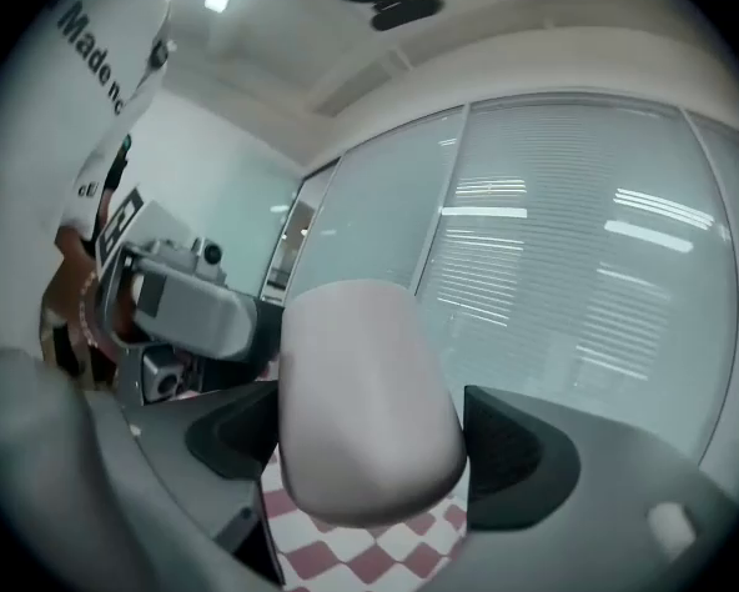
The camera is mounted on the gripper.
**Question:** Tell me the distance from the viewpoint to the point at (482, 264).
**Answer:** 0.576 m

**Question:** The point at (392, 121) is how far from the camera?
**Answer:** 1.289 m

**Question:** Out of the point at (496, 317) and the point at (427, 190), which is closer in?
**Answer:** the point at (496, 317)

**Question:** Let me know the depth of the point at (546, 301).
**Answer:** 0.423 m

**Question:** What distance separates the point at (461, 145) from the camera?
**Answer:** 0.730 m

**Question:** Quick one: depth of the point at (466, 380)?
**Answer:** 0.523 m

